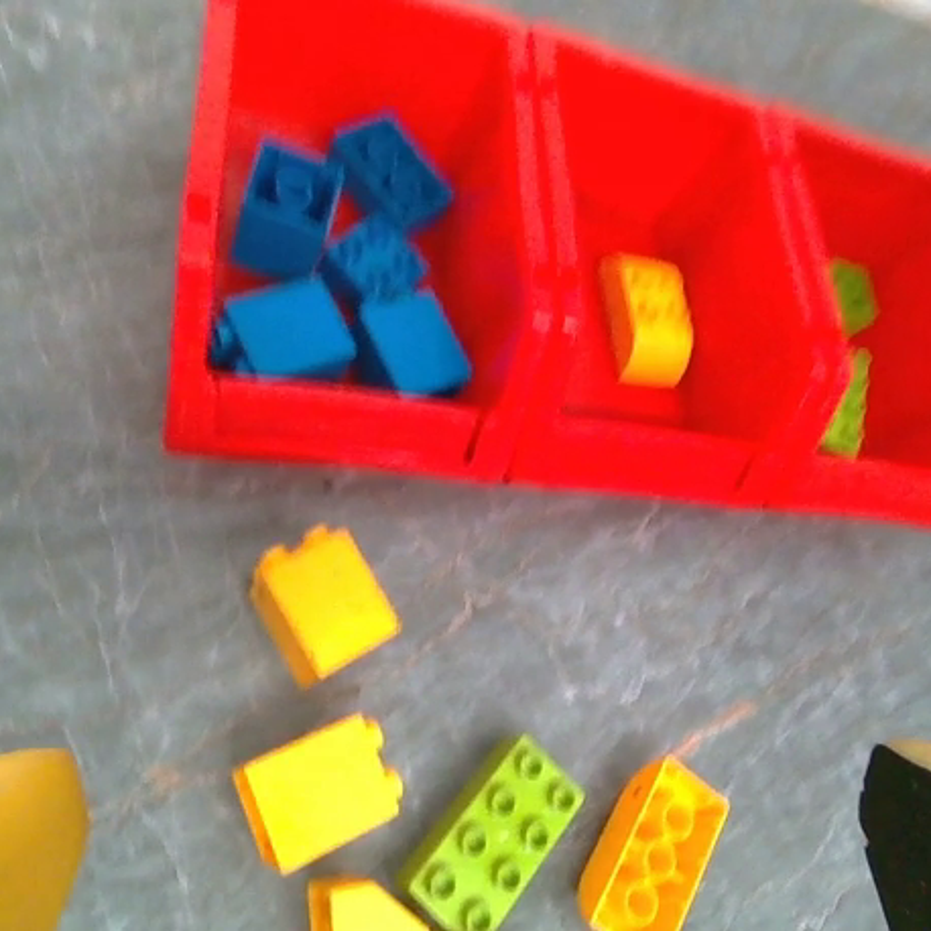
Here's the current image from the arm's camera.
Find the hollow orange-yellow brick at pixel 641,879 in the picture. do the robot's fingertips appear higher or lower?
The robot's fingertips are higher in the picture.
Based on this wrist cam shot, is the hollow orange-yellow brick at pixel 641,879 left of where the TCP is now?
No
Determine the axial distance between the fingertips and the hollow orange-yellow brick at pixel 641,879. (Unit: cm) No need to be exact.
The hollow orange-yellow brick at pixel 641,879 is 12 cm ahead.
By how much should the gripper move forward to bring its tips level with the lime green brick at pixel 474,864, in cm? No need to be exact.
11 cm.
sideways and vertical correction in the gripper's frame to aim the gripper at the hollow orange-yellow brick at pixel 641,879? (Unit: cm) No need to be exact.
The alignment correction needed for the hollow orange-yellow brick at pixel 641,879 in the tool frame is 6 cm to the right and 17 cm down.
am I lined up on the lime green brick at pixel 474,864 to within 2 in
No
